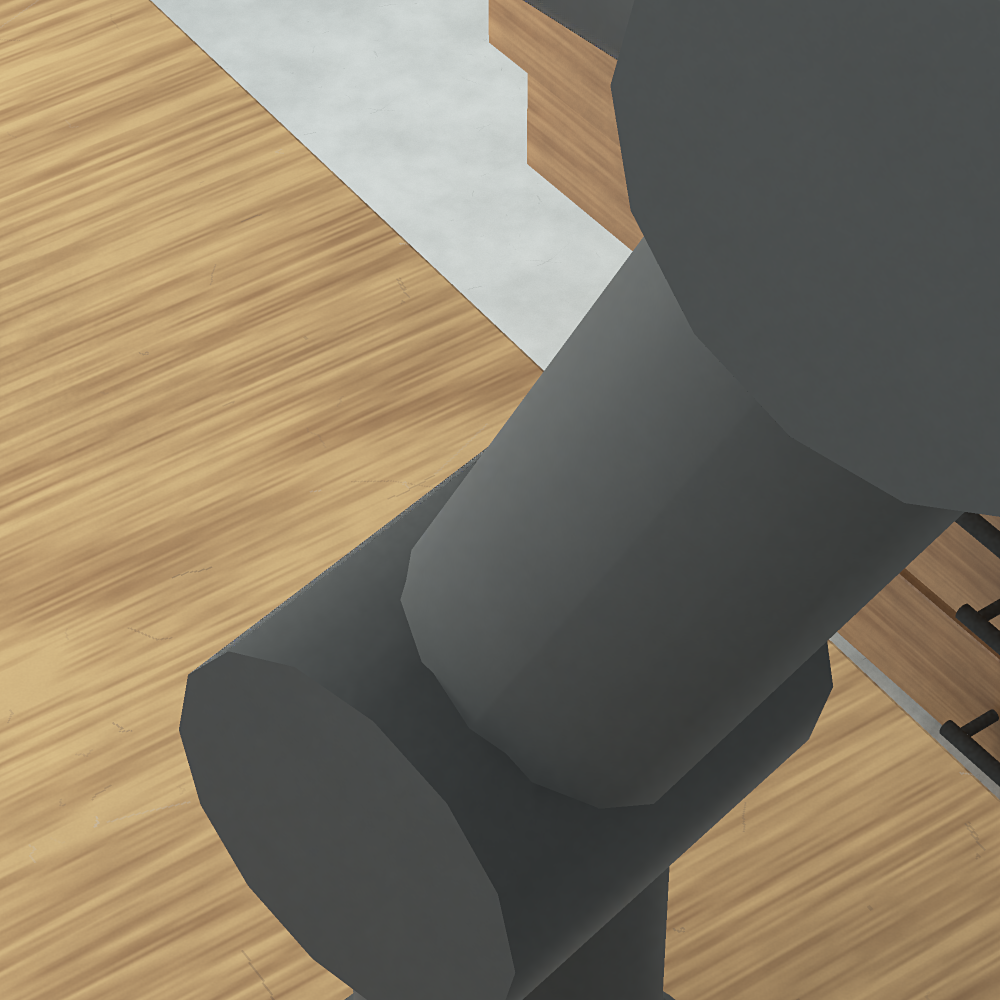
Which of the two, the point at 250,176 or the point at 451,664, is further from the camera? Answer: I'd go with the point at 250,176.
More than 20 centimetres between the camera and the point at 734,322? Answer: Yes.
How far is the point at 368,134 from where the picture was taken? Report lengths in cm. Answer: Estimated at 240.7 centimetres.
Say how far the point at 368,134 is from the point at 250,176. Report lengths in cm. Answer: Looks like 131.5 centimetres.
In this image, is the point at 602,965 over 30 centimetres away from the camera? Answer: Yes.
